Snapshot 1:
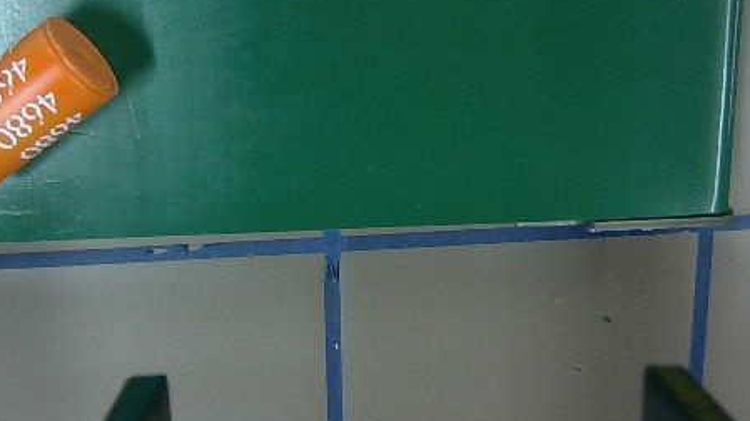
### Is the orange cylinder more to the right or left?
left

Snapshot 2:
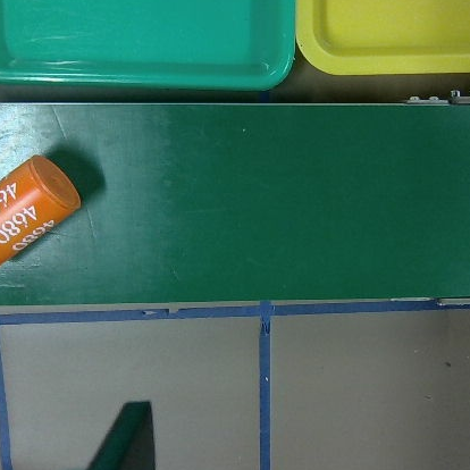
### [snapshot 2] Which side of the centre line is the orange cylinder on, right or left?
left

